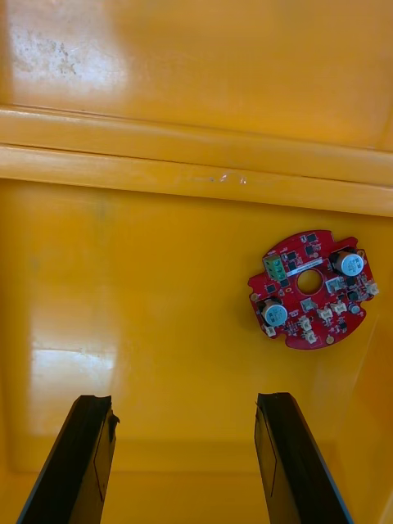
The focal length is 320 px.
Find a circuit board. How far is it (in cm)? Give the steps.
Pixel: (311, 289)
Opposite edges: (254, 310), (370, 269)
Size in the image = √((370 - 254)² + (310 - 269)²) = 123 px
True size ≈ 8.9 cm
Depth = focal length × true size / size in the image = 320 × 8.9 / 123 = 23.2 cm
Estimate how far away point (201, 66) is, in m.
0.194
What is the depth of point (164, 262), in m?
0.232
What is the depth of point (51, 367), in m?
0.255
